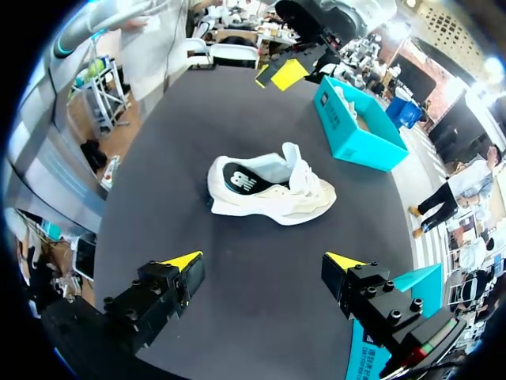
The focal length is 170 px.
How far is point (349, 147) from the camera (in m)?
0.448
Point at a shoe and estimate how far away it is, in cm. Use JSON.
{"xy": [278, 188], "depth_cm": 27.3}
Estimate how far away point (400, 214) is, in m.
0.470
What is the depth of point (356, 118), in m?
0.666
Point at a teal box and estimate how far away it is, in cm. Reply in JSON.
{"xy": [380, 150], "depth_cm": 43.7}
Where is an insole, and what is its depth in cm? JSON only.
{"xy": [245, 182], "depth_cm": 31.6}
